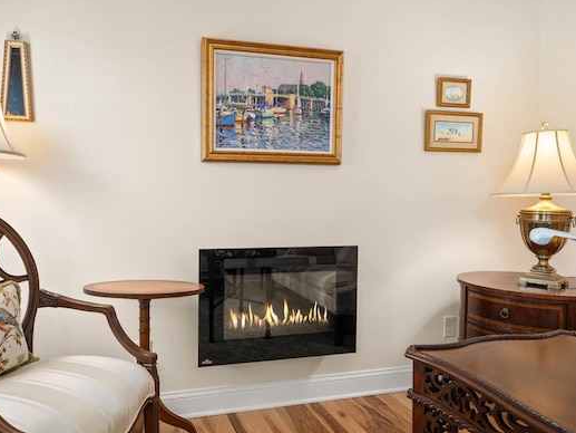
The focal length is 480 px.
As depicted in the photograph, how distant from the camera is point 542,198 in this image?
8.58 feet

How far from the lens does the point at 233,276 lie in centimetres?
240

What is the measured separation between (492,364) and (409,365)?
1.49 meters

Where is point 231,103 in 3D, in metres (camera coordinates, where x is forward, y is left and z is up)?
(2.43, 0.29, 0.58)

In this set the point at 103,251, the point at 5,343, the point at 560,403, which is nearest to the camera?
the point at 560,403

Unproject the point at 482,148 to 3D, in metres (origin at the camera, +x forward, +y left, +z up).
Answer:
(2.94, -1.18, 0.41)

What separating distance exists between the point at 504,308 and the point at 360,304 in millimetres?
740

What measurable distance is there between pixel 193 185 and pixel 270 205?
42cm

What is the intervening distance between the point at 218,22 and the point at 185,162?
2.37 ft

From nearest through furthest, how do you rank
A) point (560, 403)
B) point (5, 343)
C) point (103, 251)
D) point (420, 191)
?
point (560, 403) → point (5, 343) → point (103, 251) → point (420, 191)

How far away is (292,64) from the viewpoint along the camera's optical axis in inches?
99.7

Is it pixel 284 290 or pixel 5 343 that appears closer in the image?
pixel 5 343

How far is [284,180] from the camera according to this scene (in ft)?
8.38

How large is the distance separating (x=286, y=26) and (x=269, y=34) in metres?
0.11

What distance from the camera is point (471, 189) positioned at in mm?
2924

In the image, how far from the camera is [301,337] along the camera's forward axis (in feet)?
8.21

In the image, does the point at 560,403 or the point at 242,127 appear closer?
the point at 560,403

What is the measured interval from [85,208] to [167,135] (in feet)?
1.73

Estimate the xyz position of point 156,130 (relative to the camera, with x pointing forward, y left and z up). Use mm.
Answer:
(2330, 647, 424)

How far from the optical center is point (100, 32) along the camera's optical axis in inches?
87.9

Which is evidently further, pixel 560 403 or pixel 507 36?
pixel 507 36

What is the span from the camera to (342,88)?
2619 millimetres

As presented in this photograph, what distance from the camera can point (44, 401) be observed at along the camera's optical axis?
1.30 meters
